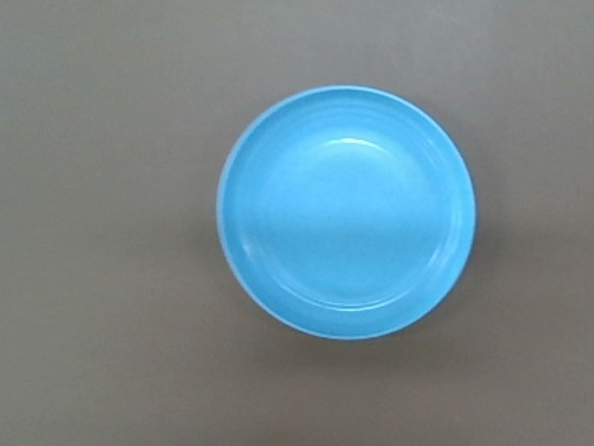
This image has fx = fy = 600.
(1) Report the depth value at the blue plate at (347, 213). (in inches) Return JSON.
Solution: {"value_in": 18.8}
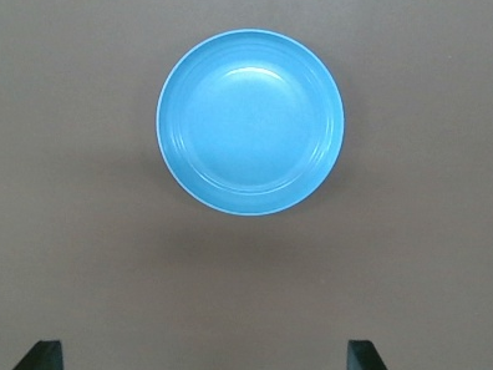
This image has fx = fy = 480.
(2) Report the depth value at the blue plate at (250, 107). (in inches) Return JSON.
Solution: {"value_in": 20.5}
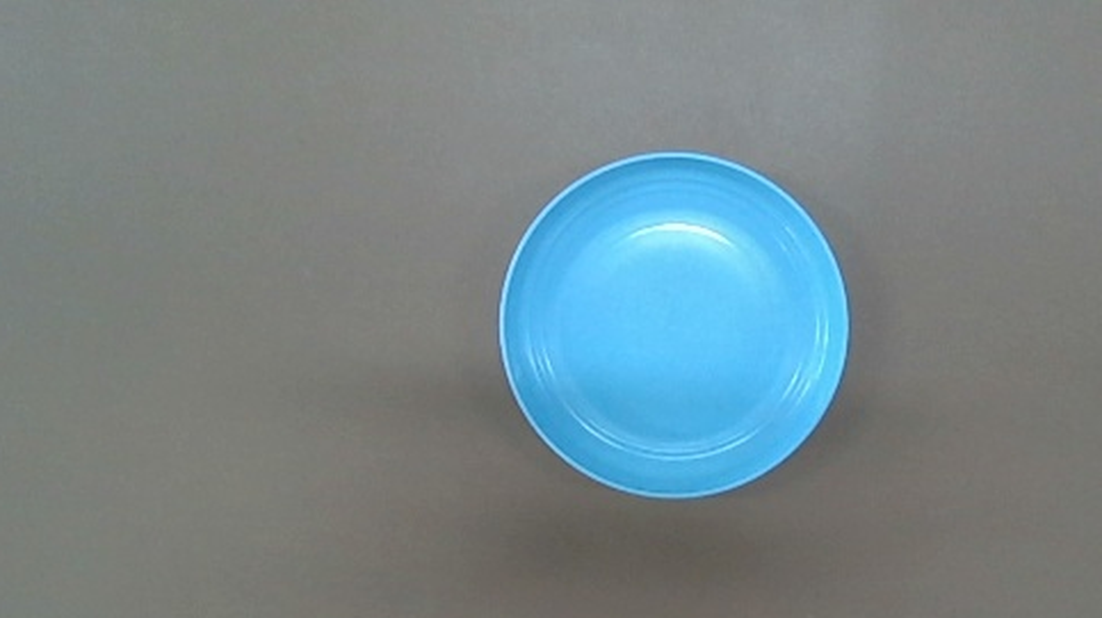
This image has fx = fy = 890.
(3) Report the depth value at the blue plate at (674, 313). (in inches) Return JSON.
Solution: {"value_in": 20.3}
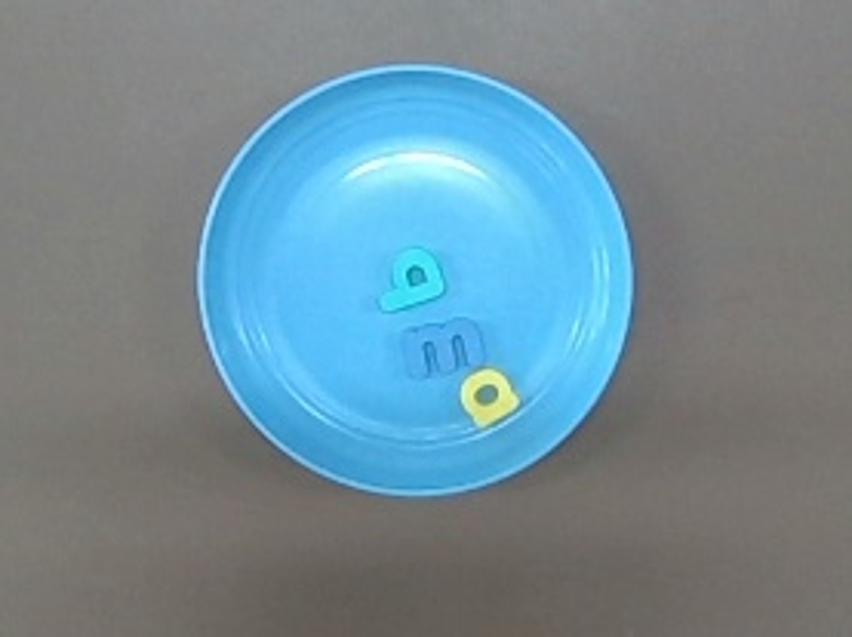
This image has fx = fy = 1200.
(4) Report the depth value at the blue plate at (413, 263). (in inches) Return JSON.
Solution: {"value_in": 21.8}
